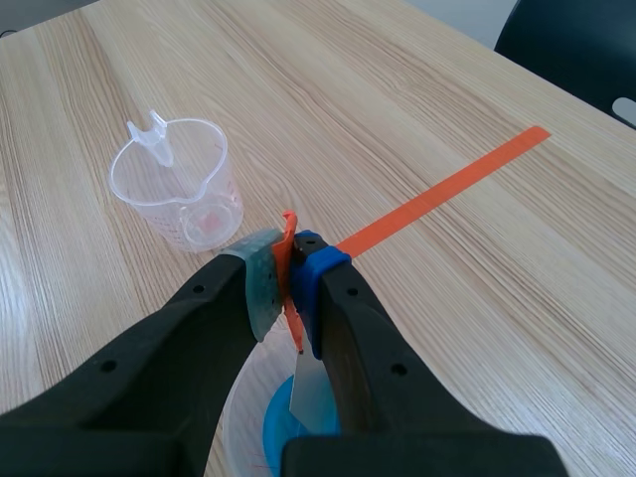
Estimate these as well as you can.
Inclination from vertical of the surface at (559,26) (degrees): 15
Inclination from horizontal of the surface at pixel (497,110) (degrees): 0
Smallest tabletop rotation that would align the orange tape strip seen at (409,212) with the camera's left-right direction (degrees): 31
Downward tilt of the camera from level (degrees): 57
